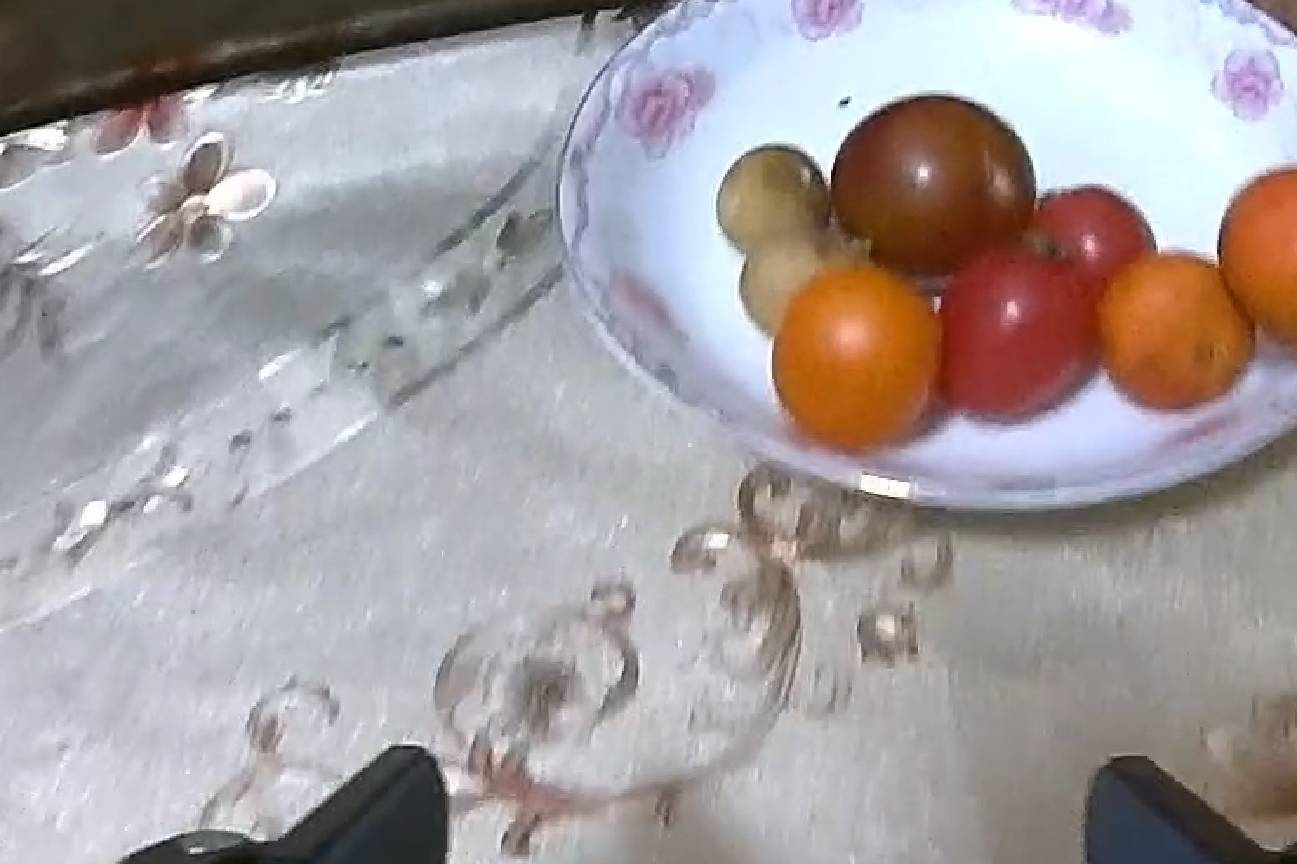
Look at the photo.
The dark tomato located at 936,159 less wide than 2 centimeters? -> no
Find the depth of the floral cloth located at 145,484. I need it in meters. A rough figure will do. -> roughly 0.27 meters
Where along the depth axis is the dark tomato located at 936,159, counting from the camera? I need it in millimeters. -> roughly 253 millimeters
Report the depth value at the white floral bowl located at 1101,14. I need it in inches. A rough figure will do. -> roughly 12 inches
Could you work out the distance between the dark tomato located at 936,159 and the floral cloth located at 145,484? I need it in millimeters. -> roughly 185 millimeters
